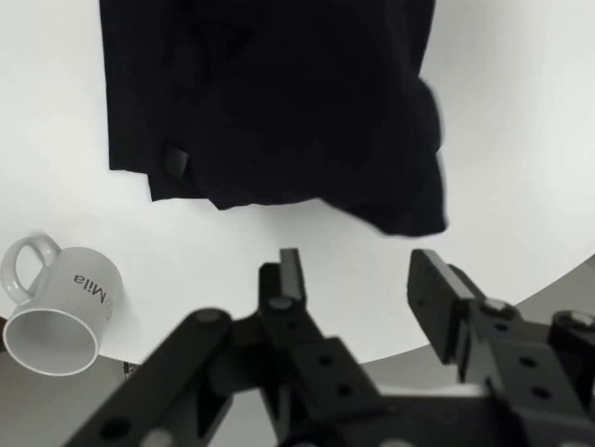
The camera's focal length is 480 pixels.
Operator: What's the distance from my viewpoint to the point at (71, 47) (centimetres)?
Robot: 36.9 cm.
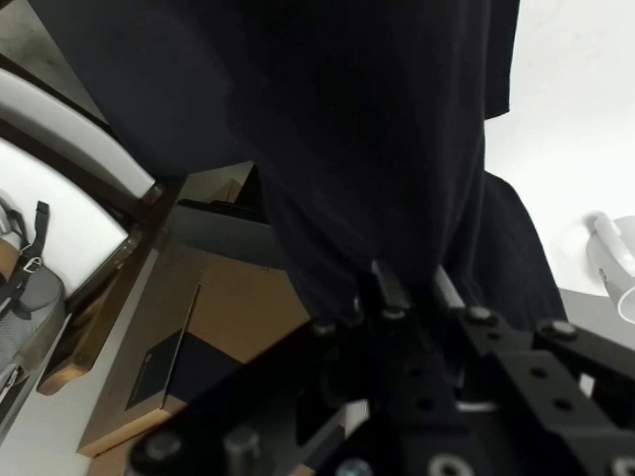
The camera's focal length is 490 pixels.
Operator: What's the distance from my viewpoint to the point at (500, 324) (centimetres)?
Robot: 12.6 cm.
